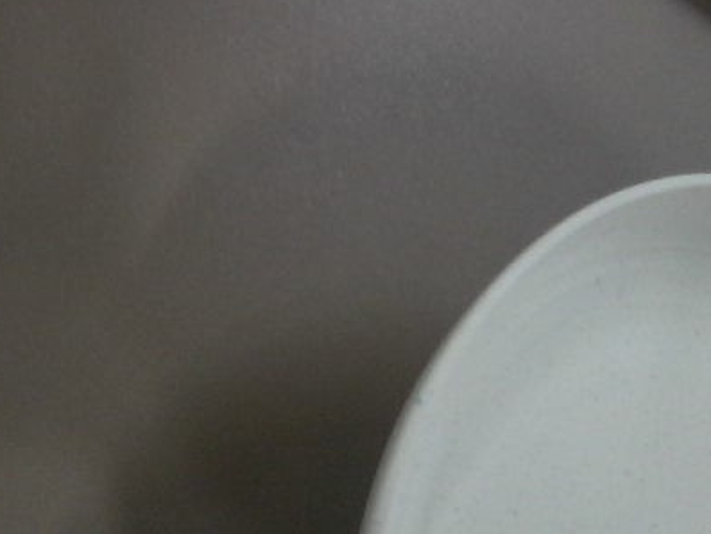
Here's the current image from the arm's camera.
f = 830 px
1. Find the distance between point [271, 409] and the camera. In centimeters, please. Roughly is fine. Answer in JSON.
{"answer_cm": 22}
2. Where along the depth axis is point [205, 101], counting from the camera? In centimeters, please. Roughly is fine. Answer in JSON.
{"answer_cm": 22}
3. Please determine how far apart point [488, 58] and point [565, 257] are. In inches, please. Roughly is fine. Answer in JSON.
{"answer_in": 4}
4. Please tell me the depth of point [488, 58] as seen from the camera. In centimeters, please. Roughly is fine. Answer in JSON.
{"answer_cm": 26}
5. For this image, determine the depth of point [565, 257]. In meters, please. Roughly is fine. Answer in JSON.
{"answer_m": 0.19}
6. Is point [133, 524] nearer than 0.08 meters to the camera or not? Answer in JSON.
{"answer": false}
